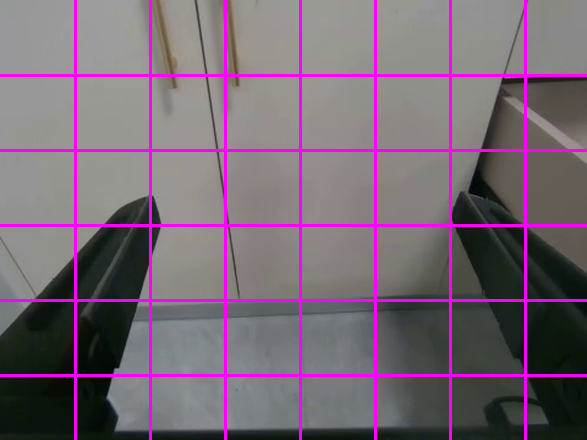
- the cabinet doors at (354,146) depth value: 62.1 centimetres
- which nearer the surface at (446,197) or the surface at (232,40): the surface at (232,40)
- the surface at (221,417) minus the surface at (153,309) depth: -14.6 centimetres
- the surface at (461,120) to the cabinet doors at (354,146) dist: 16.3 centimetres
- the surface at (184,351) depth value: 85.8 centimetres
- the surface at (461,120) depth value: 60.7 centimetres
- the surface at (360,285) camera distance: 81.3 centimetres
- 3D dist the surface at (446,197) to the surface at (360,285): 24.6 centimetres
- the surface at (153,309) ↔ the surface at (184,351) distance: 12.1 centimetres
